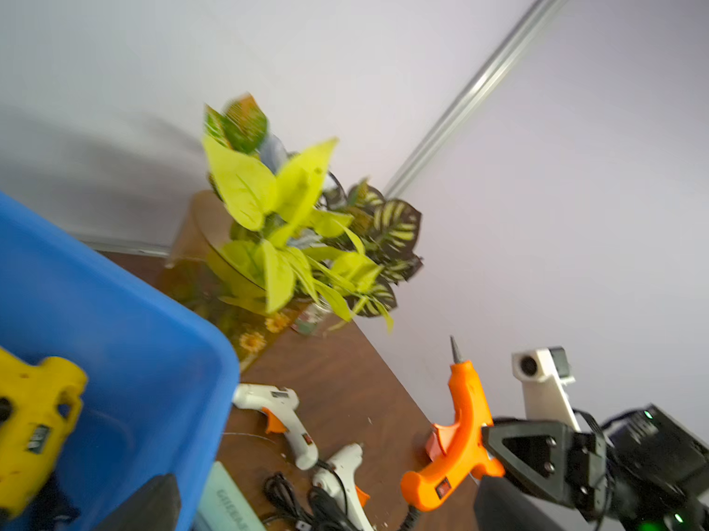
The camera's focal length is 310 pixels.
the yellow glue gun at (17, 481) lateral side vs the fingertips:
left
fingers to the white glue gun at (269, 399) forward along the gripper's pointing direction (cm):
24
forward end effector travel left to the yellow glue gun at (17, 481) (cm):
6
L/R offset from the fingertips to the white glue gun at (269, 399) (cm; count left as positive):
+6
